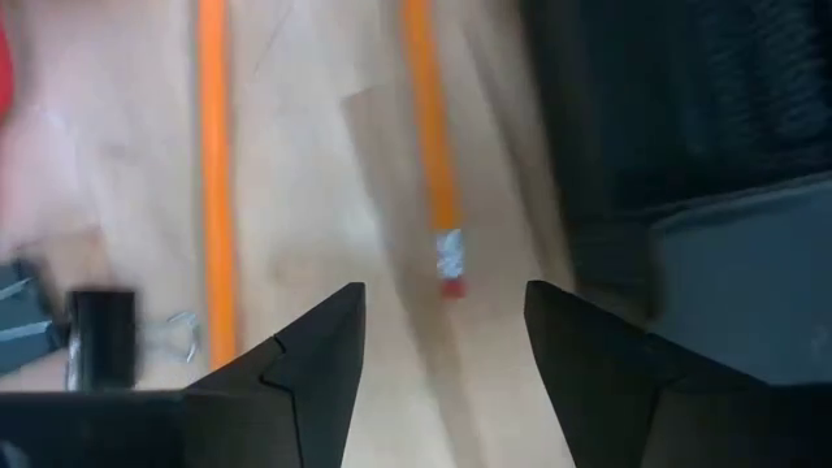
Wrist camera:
[INFO] the binder clip at [96, 339] lateral side: left
[INFO] TCP vertical move in camera frame for the binder clip at [96, 339]: down
[INFO] the binder clip at [96, 339] depth value: 13 centimeters
